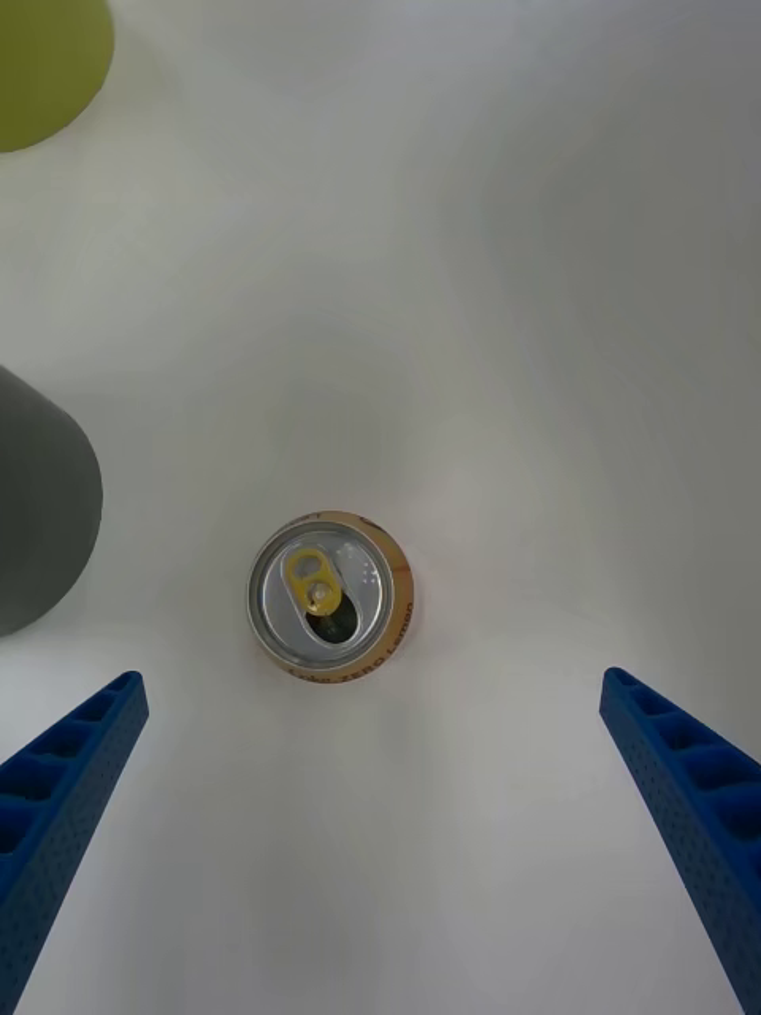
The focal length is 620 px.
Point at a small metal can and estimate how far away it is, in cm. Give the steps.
Pixel: (321, 597)
Opposite edges: (330, 513), (330, 682)
Apparent size = 682 − 513 = 169 px
Actual size ≈ 6.3 cm
Distance from the camera = focal length × actual size ÷ apparent size = 620 × 6.3 ÷ 169 = 23.1 cm
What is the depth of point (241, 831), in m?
0.34
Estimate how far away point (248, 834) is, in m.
0.34
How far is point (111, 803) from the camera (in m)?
0.35
